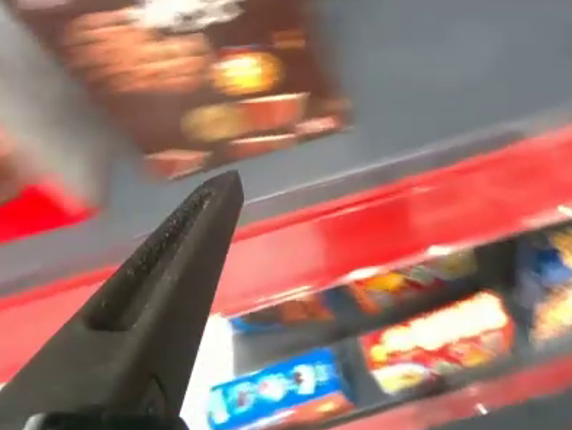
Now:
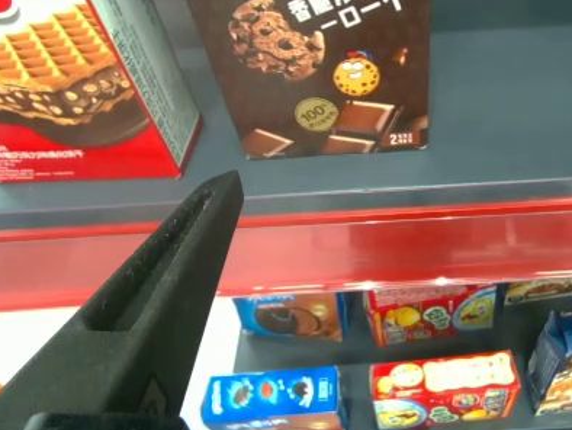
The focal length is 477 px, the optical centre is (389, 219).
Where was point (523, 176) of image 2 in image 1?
[460, 136]
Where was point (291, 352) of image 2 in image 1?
[284, 340]
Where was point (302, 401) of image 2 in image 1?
[301, 390]
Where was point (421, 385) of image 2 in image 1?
[415, 346]
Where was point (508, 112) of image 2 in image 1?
[433, 67]
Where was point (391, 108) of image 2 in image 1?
[298, 96]
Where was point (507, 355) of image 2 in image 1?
[493, 297]
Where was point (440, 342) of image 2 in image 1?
[428, 296]
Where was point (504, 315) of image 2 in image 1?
[485, 256]
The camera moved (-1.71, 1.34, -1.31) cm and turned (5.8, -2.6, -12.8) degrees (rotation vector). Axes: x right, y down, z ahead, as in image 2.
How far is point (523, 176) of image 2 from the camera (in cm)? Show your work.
In image 1: (460, 136)
Lens distortion: small
Without the rotation = (460, 136) rotated by (-5.8, 2.6, 12.8) degrees = (493, 204)
Shift in x = 493 − 523 = -30 px
Pixels from centre = 493 − 389 = 104 px
Depth = (focal length × move right − pixels from centre × move ahead) / shift = (477 × (-1.71) − 104 × (-1.31)) / (-30) = (-815.67 − (-136.24)) / (-30) = -679.43 / (-30) = 22.6 cm
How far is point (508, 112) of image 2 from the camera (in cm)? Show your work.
In image 1: (433, 67)
Lens distortion: small
Without the rotation = (433, 67) rotated by (-5.8, 2.6, 12.8) degrees = (480, 133)
Shift in x = 480 − 508 = -28 px
Pixels from centre = 480 − 389 = 91 px
Depth = (focal length × move right − pixels from centre × move ahead) / shift = (477 × (-1.71) − 91 × (-1.31)) / (-28) = (-815.67 − (-119.21)) / (-28) = -696.46 / (-28) = 24.9 cm
